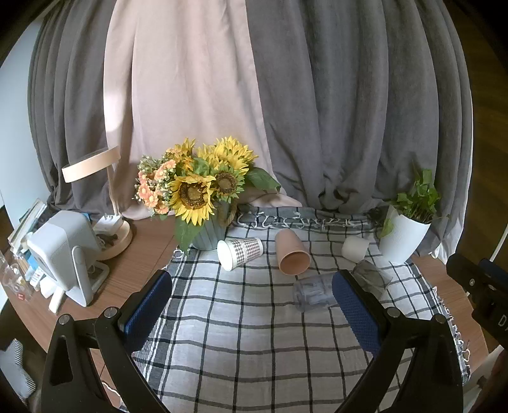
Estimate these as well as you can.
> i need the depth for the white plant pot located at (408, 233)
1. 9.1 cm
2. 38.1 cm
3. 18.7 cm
2
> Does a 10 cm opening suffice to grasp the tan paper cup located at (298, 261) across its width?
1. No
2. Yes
2
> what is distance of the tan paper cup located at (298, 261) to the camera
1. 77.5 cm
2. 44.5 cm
2
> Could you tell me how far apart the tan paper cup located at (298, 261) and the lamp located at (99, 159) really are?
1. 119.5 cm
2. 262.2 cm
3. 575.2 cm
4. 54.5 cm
4
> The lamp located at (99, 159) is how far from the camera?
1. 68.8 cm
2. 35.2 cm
2
